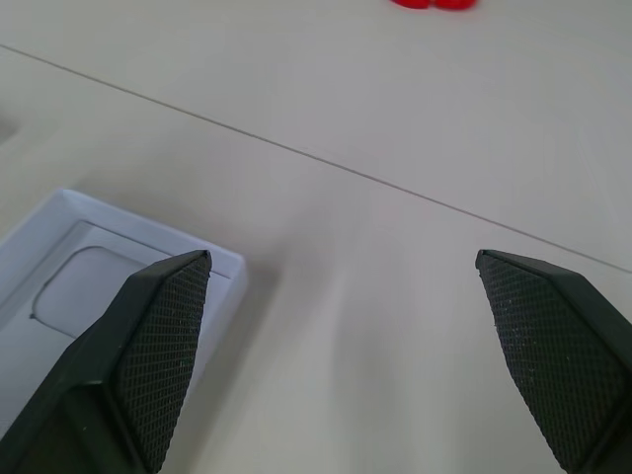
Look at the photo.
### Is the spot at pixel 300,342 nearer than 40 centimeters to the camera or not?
Yes

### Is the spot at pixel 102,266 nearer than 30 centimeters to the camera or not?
Yes

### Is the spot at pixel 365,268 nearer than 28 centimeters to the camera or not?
Yes

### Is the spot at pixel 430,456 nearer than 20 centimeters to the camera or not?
Yes

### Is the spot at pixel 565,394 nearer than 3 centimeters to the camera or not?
No

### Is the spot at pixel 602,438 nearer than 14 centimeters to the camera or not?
Yes

